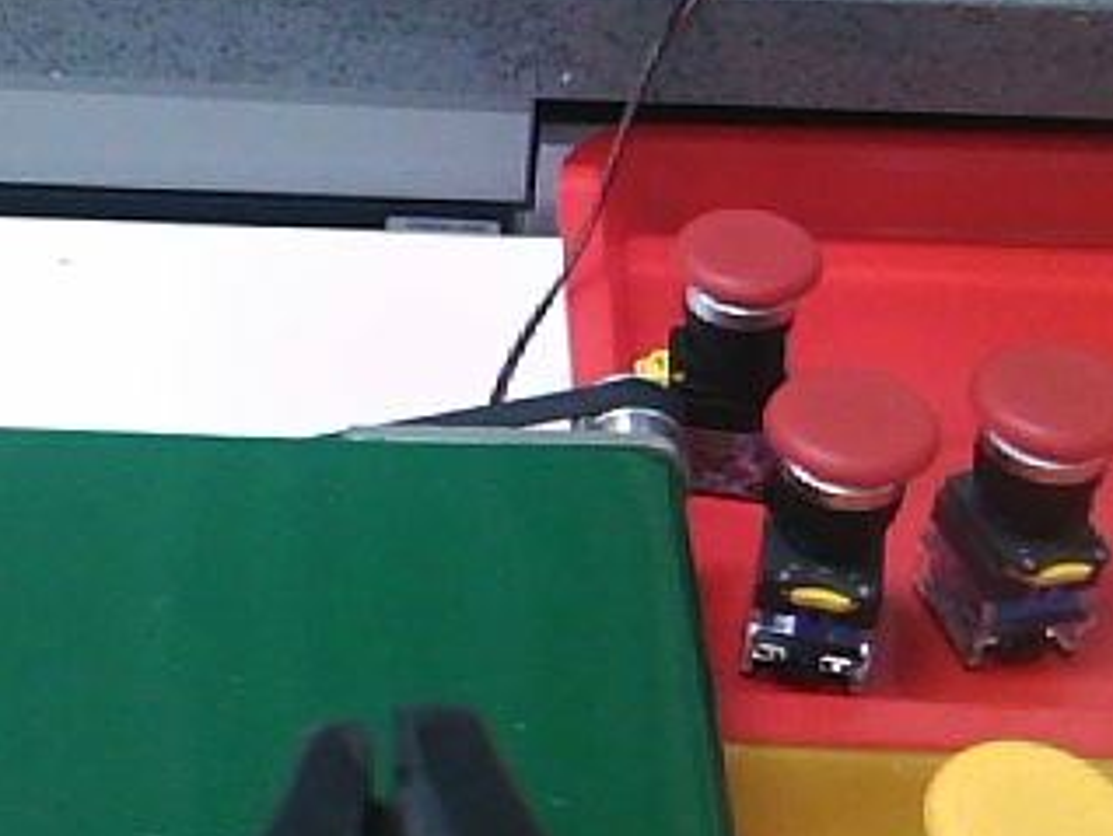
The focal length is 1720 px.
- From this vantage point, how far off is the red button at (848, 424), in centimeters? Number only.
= 38.5
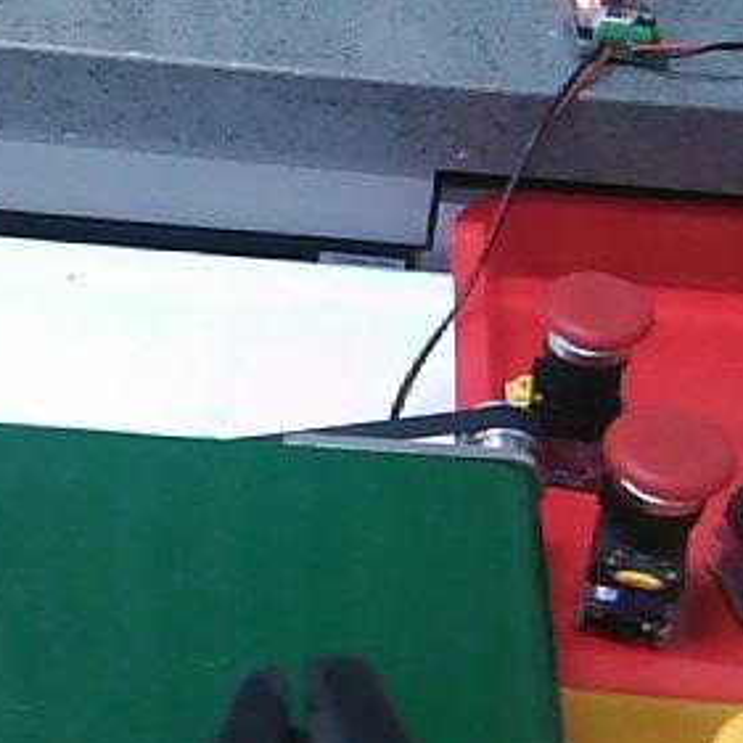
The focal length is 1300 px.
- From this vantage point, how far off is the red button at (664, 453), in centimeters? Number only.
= 38.2
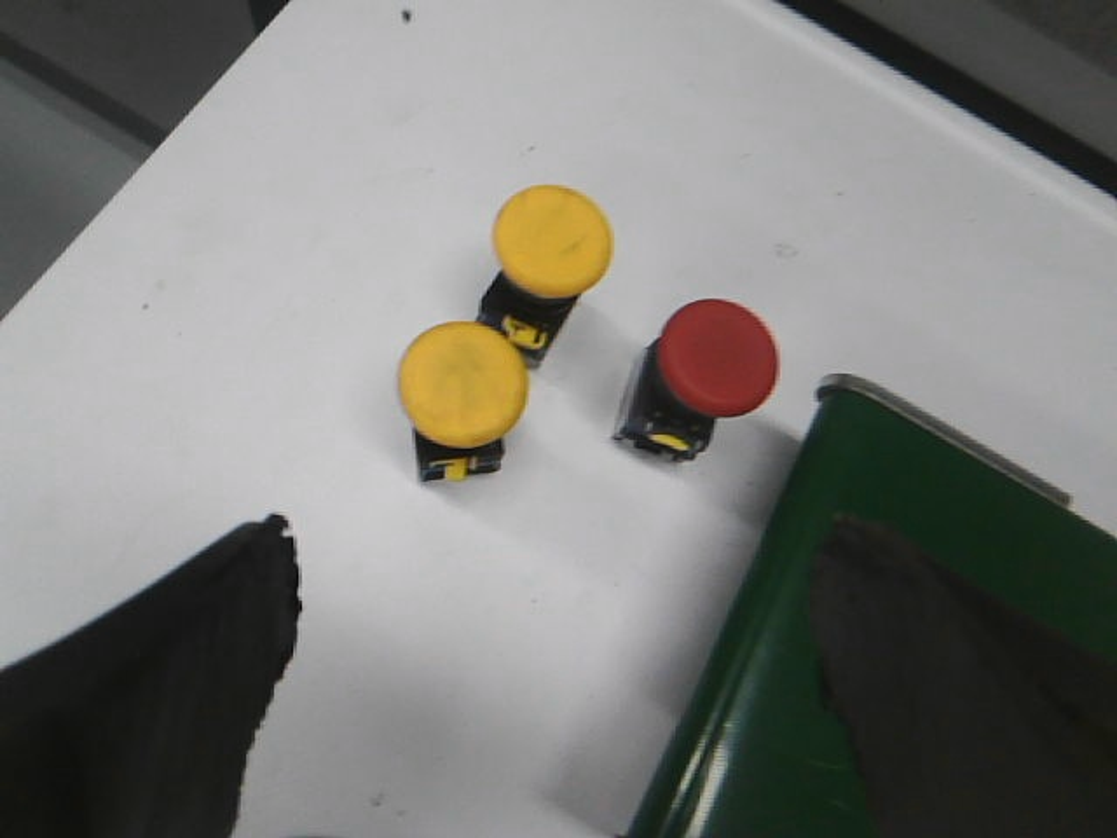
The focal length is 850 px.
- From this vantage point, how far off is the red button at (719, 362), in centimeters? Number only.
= 26.2
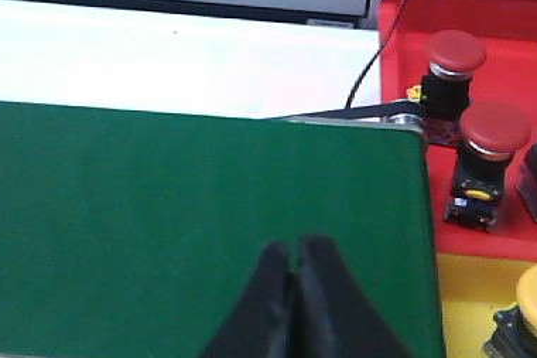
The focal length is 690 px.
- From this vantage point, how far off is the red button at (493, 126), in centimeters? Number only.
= 38.2
